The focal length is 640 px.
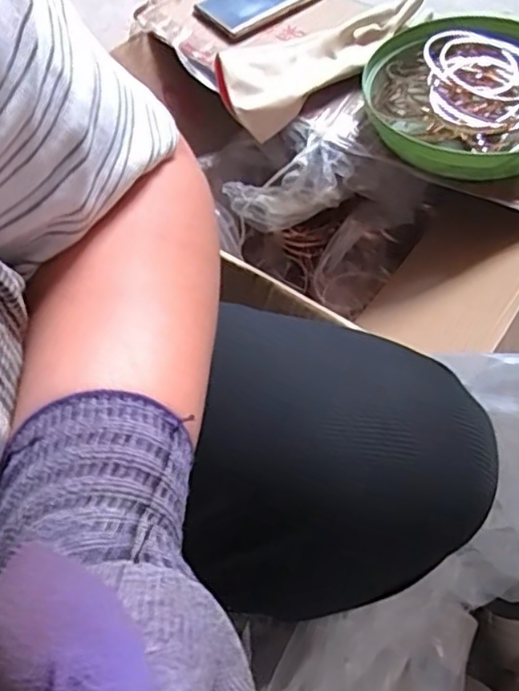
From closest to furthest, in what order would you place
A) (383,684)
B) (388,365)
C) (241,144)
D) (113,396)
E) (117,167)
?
(113,396) < (117,167) < (388,365) < (383,684) < (241,144)

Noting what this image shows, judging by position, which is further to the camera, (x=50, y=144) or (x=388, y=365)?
(x=388, y=365)

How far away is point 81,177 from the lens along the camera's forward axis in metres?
0.25

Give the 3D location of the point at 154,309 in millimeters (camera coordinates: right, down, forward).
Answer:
(-42, -15, 259)

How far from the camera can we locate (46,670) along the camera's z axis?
14.0 cm

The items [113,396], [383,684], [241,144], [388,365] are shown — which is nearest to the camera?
[113,396]

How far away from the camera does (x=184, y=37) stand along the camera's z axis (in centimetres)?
76.5

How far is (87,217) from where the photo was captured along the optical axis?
262mm

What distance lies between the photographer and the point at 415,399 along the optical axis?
0.39 metres

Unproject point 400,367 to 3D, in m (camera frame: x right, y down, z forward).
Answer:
(0.086, 0.013, 0.390)

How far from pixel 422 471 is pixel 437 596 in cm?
16.4

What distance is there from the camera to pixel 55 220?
10.20 inches

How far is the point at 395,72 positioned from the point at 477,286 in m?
0.25

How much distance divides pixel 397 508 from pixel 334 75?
1.709ft

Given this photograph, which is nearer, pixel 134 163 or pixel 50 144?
pixel 50 144

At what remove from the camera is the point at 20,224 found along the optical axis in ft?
0.81

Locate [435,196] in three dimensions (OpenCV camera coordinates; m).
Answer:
(0.230, -0.195, 0.838)

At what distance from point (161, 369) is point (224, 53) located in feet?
1.88

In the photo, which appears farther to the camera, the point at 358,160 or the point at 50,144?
the point at 358,160

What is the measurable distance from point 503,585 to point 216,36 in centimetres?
65.3

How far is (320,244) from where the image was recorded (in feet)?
2.79

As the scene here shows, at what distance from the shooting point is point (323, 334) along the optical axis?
40.1 centimetres

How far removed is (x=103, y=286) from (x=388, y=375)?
0.20 metres
